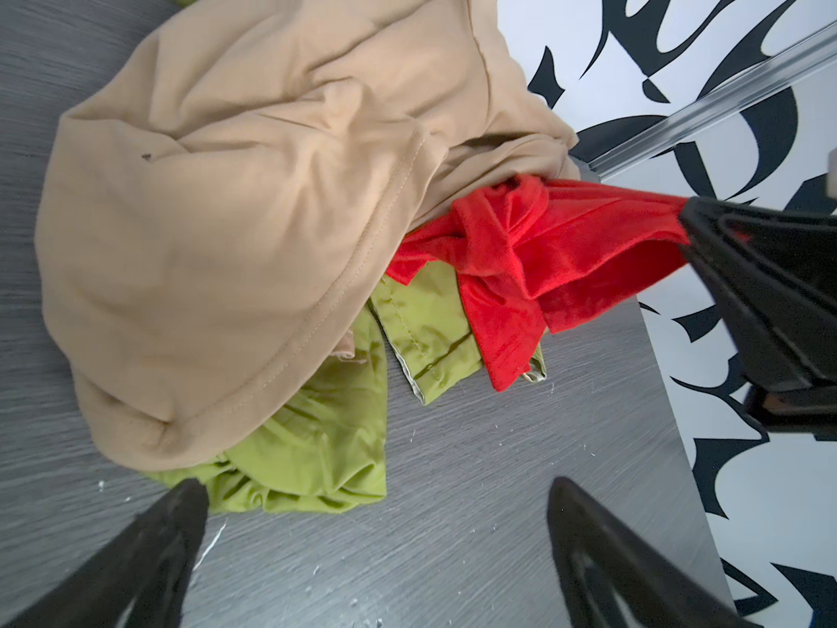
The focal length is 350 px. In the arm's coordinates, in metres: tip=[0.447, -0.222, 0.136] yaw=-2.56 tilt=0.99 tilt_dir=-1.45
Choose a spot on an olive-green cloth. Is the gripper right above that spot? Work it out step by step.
Olive-green cloth: pixel (318, 451)
Where the gripper would land: (261, 484)
Gap right in the image ≈ 0.024 m
Gap up in the image ≈ 0.013 m
Image right, in the arm's axes = (cos(yaw), sin(yaw)) = (cos(-2.56), sin(-2.56)) = (-0.836, -0.549)
Image up, in the arm's axes = (-sin(yaw), cos(yaw)) = (0.549, -0.836)
Move = gap right * image right + gap up * image up = 0.024 * (-0.836, -0.549) + 0.013 * (0.549, -0.836) = (-0.013, -0.024) m
Goal = tip + move = (0.447, -0.222) + (-0.013, -0.024) = (0.434, -0.246) m
Distance to move = sqrt((-0.013)^2 + (-0.024)^2) = 0.027 m
Lined up (within 0.02 m)? 0.027 >= 0.02, so no
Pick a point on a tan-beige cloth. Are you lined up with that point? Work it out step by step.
Tan-beige cloth: pixel (237, 217)
Where the gripper would land: (261, 484)
Gap right in the image ≈ -0.031 m
Gap up in the image ≈ 0.107 m
Image right, in the arm's axes = (cos(yaw), sin(yaw)) = (cos(-2.56), sin(-2.56)) = (-0.836, -0.549)
Image up, in the arm's axes = (-sin(yaw), cos(yaw)) = (0.549, -0.836)
Move = gap right * image right + gap up * image up = -0.031 * (-0.836, -0.549) + 0.107 * (0.549, -0.836) = (0.085, -0.072) m
Goal = tip + move = (0.447, -0.222) + (0.085, -0.072) = (0.532, -0.294) m
Distance to move = sqrt(0.085^2 + (-0.072)^2) = 0.111 m
Lined up (within 0.02 m)? 0.111 >= 0.02, so no
